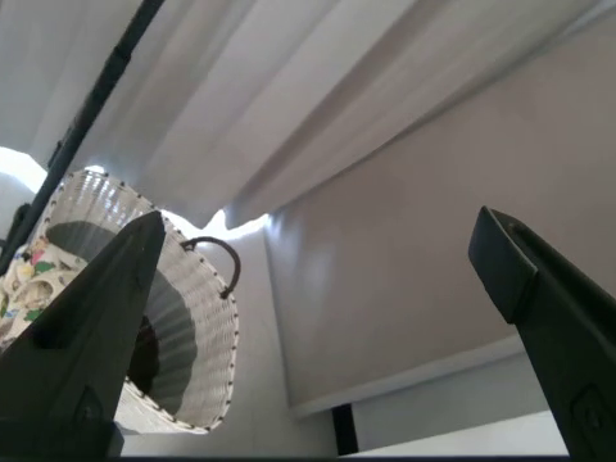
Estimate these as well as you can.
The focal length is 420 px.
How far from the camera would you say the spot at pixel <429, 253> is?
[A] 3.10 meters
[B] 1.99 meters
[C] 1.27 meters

[C] 1.27 meters

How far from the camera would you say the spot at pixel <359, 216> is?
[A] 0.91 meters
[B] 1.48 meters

[B] 1.48 meters

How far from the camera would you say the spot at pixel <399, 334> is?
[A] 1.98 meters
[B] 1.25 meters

[B] 1.25 meters

